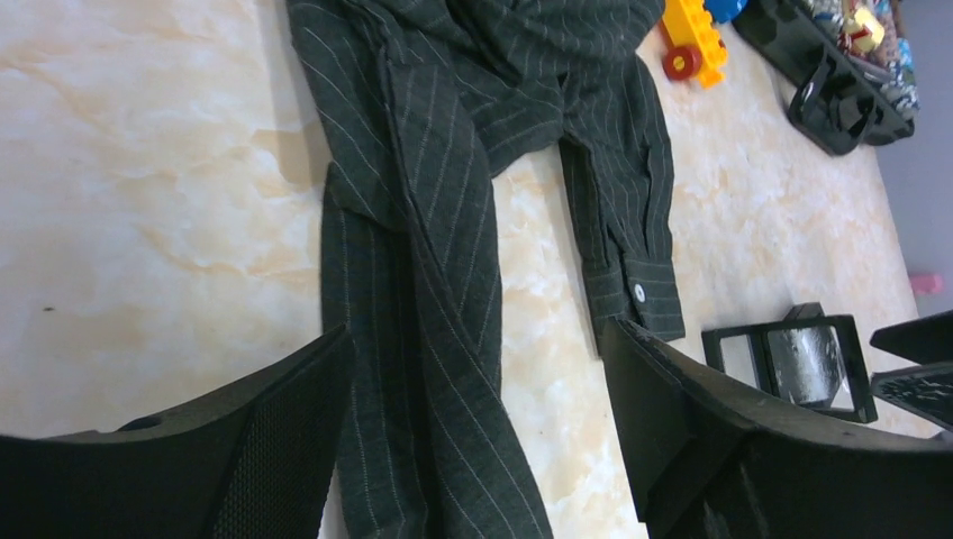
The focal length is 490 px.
forward reach from the gripper tips to the garment located at [534, 83]	16.2 cm
the garment located at [534, 83] lateral displacement relative to the gripper	right: 2.6 cm
